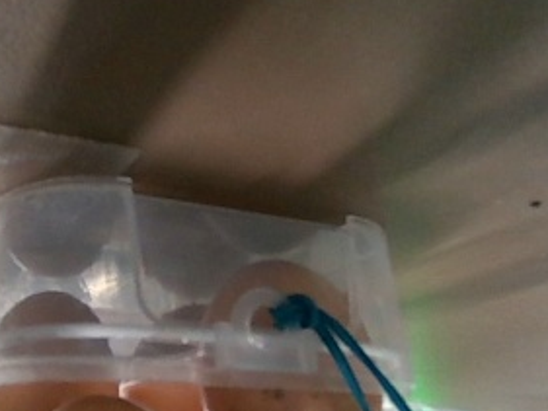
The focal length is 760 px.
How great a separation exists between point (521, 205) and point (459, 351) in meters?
0.17

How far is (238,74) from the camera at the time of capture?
0.12 metres

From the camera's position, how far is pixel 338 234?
175mm

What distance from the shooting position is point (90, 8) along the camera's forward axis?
99 millimetres

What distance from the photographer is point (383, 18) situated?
0.11 meters

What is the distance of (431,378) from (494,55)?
0.30 meters

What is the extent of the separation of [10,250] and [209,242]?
0.133 ft

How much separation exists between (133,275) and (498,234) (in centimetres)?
9.4

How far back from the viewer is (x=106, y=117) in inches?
4.97

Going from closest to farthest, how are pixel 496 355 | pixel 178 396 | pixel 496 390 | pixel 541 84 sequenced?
1. pixel 541 84
2. pixel 178 396
3. pixel 496 355
4. pixel 496 390

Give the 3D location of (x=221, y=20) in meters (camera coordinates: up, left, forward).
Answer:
(0.025, 0.007, 0.104)

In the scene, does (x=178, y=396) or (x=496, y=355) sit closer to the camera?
(x=178, y=396)

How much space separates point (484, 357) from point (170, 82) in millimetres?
262

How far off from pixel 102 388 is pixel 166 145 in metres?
0.06

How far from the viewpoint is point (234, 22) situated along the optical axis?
10.5cm

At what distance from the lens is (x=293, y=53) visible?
11.3cm

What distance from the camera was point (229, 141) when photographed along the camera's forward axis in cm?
13.7

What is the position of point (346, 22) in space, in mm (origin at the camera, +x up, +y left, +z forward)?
(25, -10, 107)

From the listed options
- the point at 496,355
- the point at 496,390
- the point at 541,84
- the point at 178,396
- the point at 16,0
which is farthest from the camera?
the point at 496,390

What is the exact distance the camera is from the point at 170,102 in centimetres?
12.3

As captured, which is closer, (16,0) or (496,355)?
(16,0)

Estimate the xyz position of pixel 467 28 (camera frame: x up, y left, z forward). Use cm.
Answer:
(2.5, -2.6, 11.0)

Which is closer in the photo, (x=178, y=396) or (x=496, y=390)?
(x=178, y=396)
